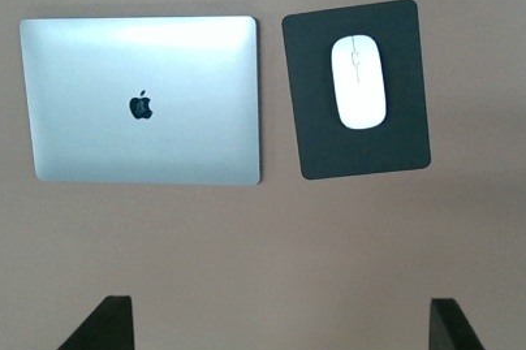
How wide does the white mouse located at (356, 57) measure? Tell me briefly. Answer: The span of the white mouse located at (356, 57) from edge to edge is 56 millimeters.
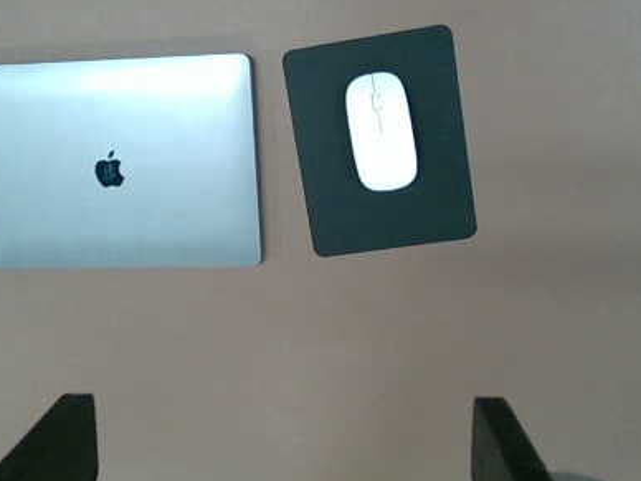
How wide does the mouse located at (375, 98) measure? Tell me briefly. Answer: The span of the mouse located at (375, 98) from edge to edge is 60 millimeters.
